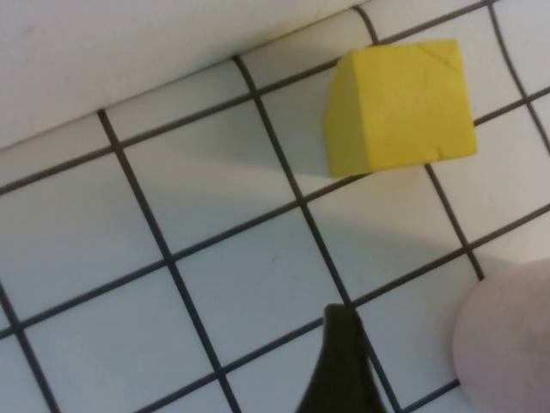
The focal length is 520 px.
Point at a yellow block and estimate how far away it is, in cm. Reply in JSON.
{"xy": [400, 103], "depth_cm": 18.3}
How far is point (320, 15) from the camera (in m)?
0.229
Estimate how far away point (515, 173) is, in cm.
24.3
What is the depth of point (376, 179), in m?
0.231
